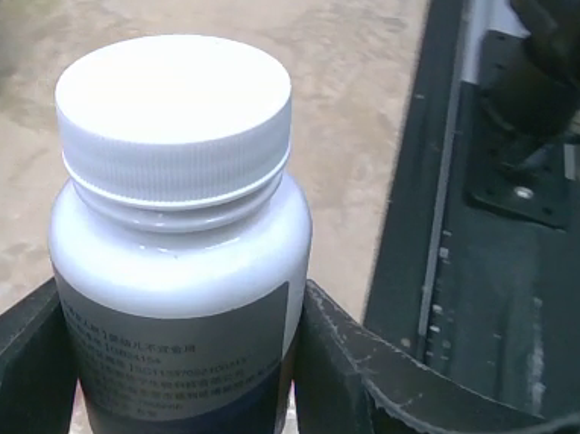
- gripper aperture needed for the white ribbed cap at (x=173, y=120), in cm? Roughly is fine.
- 4 centimetres
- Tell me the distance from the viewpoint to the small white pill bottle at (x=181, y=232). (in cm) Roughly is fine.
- Estimated at 9 centimetres.
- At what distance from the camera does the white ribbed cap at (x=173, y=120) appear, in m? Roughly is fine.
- About 0.09 metres from the camera.
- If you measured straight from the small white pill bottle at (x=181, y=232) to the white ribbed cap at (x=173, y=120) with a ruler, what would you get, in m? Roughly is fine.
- That's roughly 0.02 metres.
